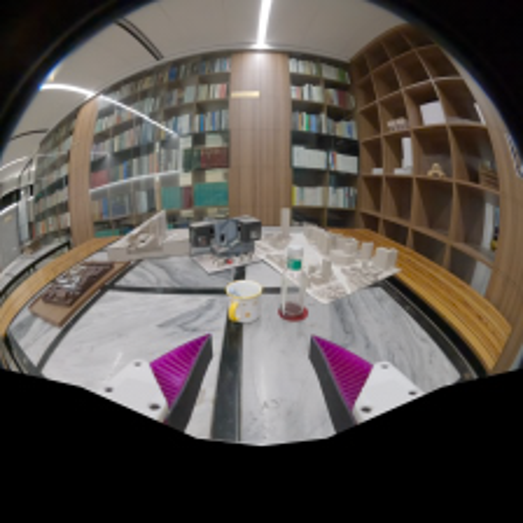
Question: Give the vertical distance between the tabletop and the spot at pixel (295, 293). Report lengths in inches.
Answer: 3.4

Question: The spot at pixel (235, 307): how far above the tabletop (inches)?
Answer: 2.5

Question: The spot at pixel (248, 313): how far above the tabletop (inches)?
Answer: 1.5

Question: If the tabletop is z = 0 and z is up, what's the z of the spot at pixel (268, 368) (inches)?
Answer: 0.0

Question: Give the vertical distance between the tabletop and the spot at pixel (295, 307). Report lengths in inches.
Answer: 1.7

